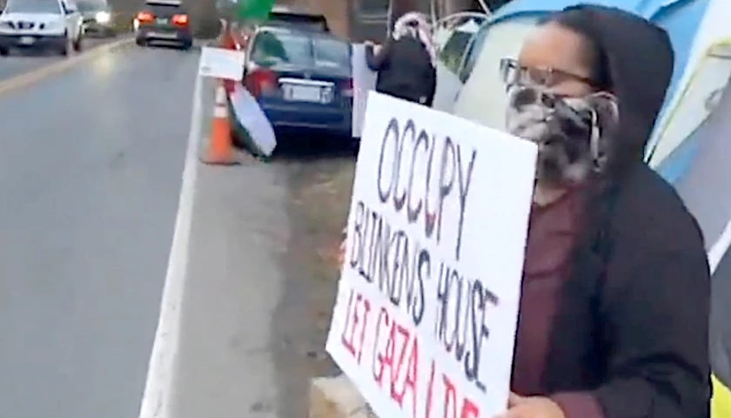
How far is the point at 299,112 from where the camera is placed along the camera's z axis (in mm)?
16516

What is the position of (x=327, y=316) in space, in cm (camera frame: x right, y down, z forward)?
(-23, 65, 872)

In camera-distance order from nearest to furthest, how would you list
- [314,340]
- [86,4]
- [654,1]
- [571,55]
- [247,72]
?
1. [571,55]
2. [654,1]
3. [314,340]
4. [247,72]
5. [86,4]

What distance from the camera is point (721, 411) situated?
13.0 feet

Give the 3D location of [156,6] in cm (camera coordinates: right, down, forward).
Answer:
(-671, -649, 4622)

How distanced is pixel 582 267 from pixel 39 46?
3445 cm

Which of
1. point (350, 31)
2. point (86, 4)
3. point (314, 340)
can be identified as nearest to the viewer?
point (314, 340)

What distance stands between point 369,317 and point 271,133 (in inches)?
513

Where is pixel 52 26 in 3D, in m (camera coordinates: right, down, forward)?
(-7.66, -4.47, 35.31)

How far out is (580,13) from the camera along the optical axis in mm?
2576

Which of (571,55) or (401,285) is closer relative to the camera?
(571,55)

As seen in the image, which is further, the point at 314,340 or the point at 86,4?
the point at 86,4

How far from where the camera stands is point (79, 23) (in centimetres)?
3859

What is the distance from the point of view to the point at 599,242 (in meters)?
2.51

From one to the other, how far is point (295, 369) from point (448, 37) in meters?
7.74

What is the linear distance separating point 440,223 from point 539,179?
0.41 metres

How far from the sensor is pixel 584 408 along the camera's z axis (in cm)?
242

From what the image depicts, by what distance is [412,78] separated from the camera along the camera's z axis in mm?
10453

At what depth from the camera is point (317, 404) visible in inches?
211

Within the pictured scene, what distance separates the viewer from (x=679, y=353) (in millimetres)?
2406

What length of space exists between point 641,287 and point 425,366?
2.32 feet

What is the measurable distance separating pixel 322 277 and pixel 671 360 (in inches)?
298

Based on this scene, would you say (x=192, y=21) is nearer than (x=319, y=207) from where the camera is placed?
No
